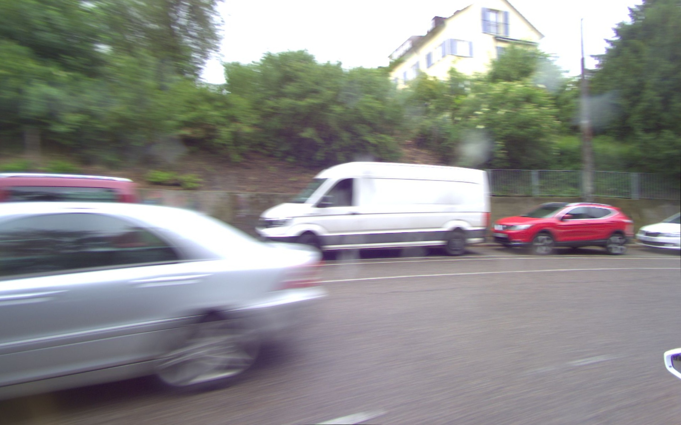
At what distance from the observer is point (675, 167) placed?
49.9 feet

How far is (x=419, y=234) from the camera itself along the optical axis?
382 inches

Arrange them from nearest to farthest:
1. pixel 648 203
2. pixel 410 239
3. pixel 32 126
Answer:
pixel 410 239 → pixel 32 126 → pixel 648 203

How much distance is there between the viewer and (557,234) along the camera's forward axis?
35.7 ft

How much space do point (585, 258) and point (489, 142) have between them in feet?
25.9

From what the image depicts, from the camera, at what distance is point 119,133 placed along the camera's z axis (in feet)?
37.7

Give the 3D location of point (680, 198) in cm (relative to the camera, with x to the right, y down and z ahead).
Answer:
(1518, -70, 1571)

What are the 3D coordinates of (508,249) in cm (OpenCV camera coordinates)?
(532, 106, 1127)

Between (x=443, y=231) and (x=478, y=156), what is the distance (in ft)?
26.9

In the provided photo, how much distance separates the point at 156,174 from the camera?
38.5ft

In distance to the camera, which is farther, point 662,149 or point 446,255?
point 662,149

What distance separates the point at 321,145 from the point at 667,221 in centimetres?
1282

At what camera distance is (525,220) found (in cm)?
1082

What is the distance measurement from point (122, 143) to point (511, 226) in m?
13.0

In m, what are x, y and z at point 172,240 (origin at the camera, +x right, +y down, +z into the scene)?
(-1.44, 0.20, 2.95)

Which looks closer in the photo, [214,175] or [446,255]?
[446,255]

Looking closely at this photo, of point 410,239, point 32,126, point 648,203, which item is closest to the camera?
point 410,239

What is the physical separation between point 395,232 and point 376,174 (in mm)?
1584

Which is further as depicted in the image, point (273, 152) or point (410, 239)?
point (273, 152)

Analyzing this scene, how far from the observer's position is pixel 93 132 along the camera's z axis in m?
11.3

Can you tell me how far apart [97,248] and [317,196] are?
6.14 metres

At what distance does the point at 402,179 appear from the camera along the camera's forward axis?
9588 mm

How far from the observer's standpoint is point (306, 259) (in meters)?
3.15
